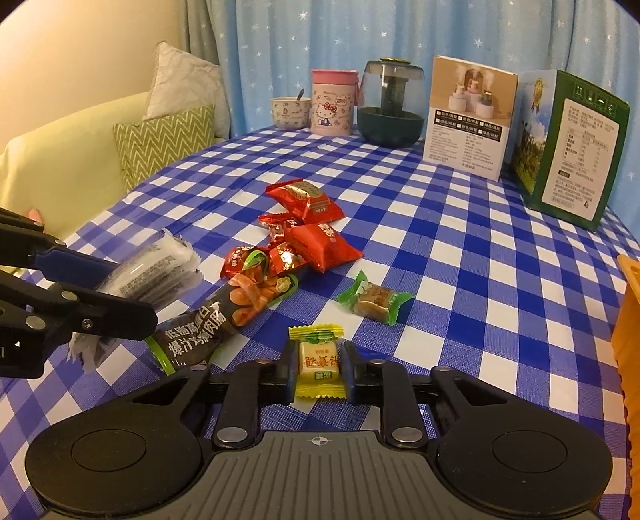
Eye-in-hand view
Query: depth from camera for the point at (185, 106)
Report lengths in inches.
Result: 38.0
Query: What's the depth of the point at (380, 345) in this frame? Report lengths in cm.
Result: 17.6
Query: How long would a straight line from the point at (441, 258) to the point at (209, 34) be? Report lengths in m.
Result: 1.513
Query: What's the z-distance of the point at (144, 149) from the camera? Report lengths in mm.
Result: 897
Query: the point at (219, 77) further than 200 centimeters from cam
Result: no
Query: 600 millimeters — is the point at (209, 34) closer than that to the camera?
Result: no
